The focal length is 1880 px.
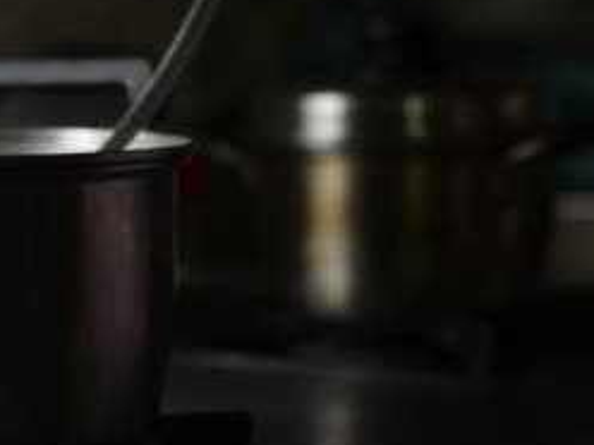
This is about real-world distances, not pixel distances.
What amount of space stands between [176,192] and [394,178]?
463mm

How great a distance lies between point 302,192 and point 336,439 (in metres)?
0.33

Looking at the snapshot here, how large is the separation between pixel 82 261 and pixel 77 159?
0.05m

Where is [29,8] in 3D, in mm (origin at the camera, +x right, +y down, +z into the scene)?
(-219, -176, 1535)

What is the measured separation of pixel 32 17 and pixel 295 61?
0.56 m

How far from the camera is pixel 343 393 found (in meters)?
1.25

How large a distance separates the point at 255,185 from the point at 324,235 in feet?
0.26

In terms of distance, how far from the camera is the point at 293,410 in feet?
3.85

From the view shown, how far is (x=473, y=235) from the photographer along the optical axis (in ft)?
4.47

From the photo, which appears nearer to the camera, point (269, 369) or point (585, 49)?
point (269, 369)

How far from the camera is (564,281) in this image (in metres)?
1.97

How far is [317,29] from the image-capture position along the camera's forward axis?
208 cm

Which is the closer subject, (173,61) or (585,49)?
(173,61)

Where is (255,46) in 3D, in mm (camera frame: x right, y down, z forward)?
(-44, -184, 1964)

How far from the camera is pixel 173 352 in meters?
1.40

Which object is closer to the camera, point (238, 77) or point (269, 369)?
point (269, 369)

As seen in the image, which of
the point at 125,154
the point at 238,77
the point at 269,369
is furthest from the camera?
the point at 238,77

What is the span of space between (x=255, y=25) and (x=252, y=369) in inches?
27.9

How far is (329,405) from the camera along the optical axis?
120 cm

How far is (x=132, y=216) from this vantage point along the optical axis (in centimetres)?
85

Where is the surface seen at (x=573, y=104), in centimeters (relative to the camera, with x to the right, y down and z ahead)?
(30, -13, 206)

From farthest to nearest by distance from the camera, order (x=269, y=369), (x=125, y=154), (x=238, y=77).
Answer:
(x=238, y=77)
(x=269, y=369)
(x=125, y=154)

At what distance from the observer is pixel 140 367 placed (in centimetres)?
87
